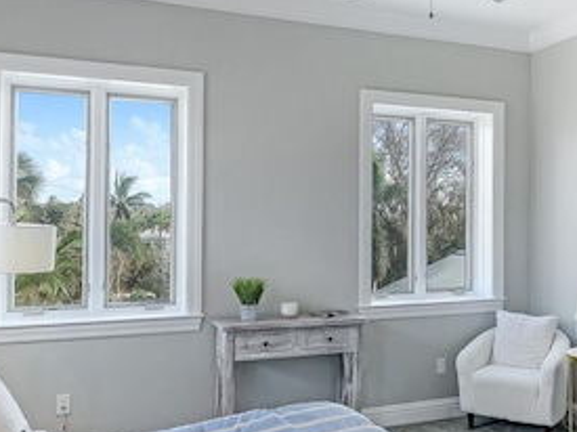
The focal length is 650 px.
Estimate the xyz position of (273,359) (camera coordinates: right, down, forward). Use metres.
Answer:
(-0.08, 0.96, 4.37)

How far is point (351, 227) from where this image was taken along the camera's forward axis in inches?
181

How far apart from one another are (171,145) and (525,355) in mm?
2781

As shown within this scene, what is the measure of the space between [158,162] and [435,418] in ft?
8.71

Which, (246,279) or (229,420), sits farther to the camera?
(246,279)

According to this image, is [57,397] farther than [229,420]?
Yes

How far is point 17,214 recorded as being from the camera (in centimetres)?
415

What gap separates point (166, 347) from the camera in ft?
13.8

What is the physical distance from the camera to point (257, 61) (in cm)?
443

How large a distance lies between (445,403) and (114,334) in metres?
2.39

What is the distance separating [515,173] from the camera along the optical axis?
16.4 ft

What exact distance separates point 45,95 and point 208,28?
1078 millimetres

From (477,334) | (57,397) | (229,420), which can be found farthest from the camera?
(477,334)

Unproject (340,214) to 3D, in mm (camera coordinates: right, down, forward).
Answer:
(383, -5, 4571)

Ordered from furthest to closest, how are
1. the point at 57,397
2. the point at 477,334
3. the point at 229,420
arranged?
the point at 477,334, the point at 57,397, the point at 229,420

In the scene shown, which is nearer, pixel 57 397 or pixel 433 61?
pixel 57 397

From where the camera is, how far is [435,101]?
4788 millimetres

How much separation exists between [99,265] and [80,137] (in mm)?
802

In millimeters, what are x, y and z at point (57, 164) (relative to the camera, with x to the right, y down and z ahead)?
(-1384, -309, 4244)

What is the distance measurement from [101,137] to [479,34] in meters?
2.82

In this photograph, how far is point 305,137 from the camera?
14.8ft

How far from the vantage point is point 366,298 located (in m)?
4.61

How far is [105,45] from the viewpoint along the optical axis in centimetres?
416
